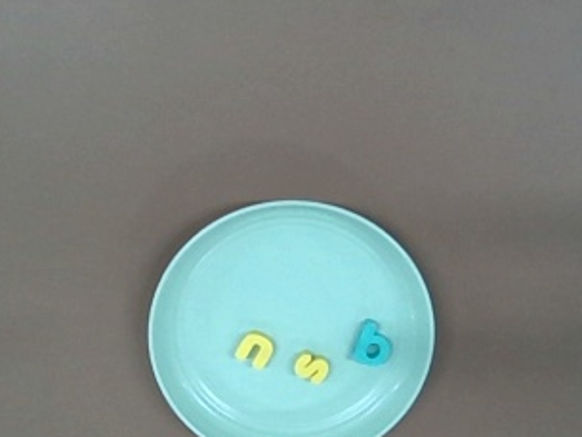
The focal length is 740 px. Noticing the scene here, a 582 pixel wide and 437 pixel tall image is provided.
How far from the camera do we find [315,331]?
20.63 inches

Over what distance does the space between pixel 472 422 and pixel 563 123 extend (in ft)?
0.745

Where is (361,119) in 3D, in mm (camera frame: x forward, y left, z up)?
(496, -47, 65)

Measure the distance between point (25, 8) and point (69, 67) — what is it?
4.4 cm

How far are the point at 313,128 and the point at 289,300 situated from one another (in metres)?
0.120

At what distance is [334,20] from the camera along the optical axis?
483mm

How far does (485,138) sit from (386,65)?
0.271 ft

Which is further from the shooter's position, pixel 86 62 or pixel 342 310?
pixel 342 310

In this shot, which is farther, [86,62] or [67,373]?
[67,373]

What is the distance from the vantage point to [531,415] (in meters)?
0.540

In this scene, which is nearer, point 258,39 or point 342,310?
point 258,39

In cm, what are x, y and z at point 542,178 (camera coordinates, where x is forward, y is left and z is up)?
(50.3, -17.2, 2.7)

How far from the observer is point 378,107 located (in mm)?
495

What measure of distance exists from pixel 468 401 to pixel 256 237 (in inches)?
7.91

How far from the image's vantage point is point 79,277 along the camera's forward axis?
1.708ft

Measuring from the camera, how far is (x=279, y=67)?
490 millimetres

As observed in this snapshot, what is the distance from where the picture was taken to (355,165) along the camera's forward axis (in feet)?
1.650

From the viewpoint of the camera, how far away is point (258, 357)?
52.5 centimetres

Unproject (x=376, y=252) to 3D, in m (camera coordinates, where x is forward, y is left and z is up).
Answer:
(0.508, -0.059, -0.024)

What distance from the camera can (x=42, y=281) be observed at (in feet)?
1.711

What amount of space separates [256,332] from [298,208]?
0.315ft
